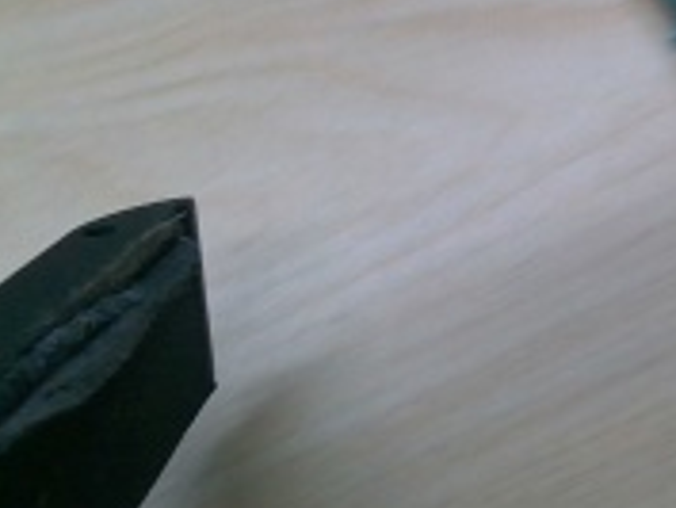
camera distance difference pixel (590,127) vs pixel (78,444): 0.048 metres
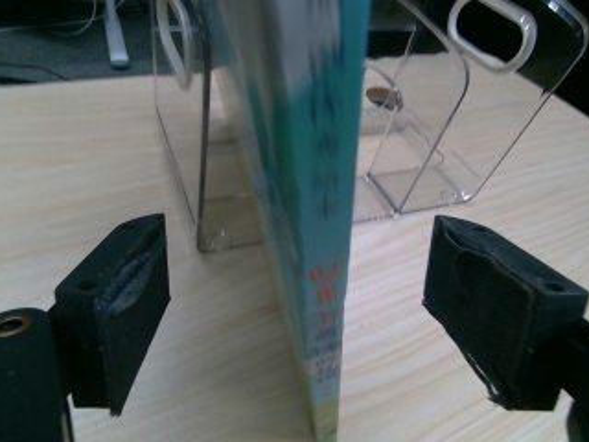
camera distance difference the stand near (427,139) vs pixel (545,288): 0.213 metres
